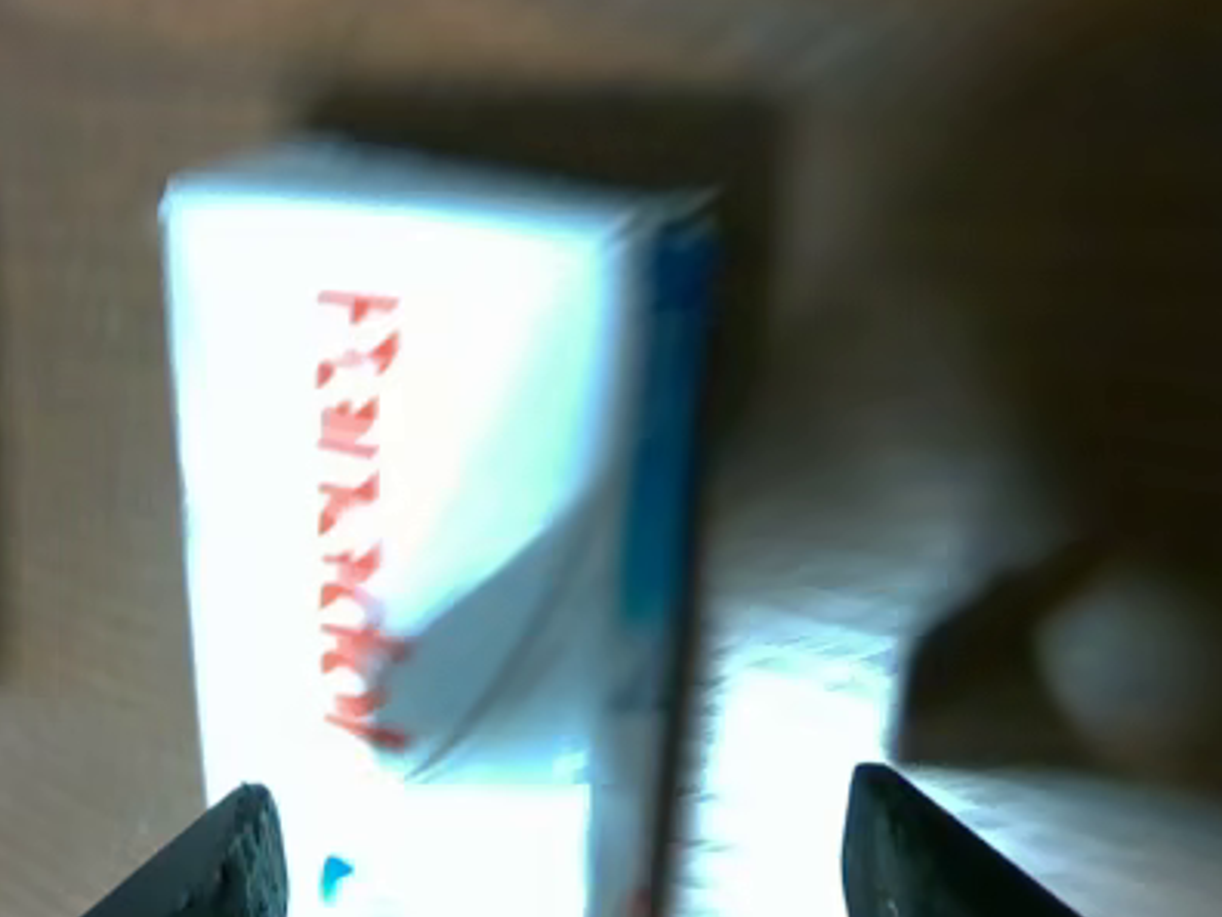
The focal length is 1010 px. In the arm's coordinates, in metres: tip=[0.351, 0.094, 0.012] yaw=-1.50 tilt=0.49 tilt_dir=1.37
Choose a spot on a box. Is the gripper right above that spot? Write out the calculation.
Box: at (439, 313)
Spot straight below the gripper: (558, 842)
Error right in the picture ≈ -0.009 m
Error up in the picture ≈ 0.051 m
Picture right, in the arm's axes = (cos(yaw), sin(yaw)) = (cos(-1.50), sin(-1.50)) = (0.071, -0.997)
Picture up, in the arm's axes = (-sin(yaw), cos(yaw)) = (0.997, 0.071)
Move = error right × picture right + error up × picture up = -0.009 × (0.071, -0.997) + 0.051 × (0.997, 0.071) = (0.050, 0.013) m
Goal = tip + move = (0.351, 0.094) + (0.050, 0.013) = (0.401, 0.107) m
Distance to move = √(0.050² + 0.013²) = 0.052 m
Lined up (within 0.02 m)? 0.052 ≥ 0.02, so no
